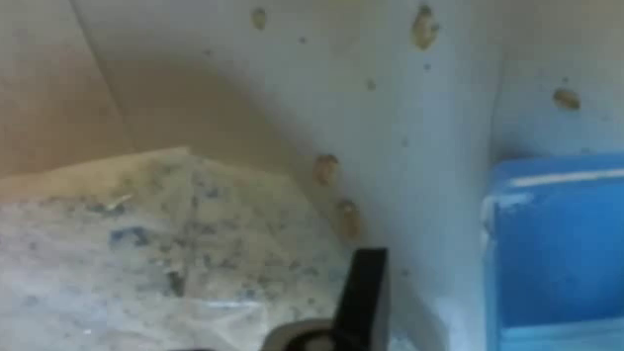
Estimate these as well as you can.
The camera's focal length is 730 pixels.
What's the range from the camera to the spot at (50, 94)?
A) 0.872 m
B) 1.849 m
C) 0.194 m
D) 0.412 m
-> C) 0.194 m
Distance of the spot at (574, 226) from the lens?
A) 0.192 m
B) 0.040 m
C) 0.018 m
D) 0.087 m
-> A) 0.192 m
Quick check: how far is the spot at (56, 209) from the spot at (620, 288)?
A) 0.146 m
B) 0.084 m
-> A) 0.146 m
From the camera, how far is the spot at (620, 288)?
A) 0.337 m
B) 0.114 m
C) 0.196 m
-> C) 0.196 m
Tell me if the spot at (374, 252) is nearer to the camera than 0.27 m.
A) No
B) Yes
-> B) Yes
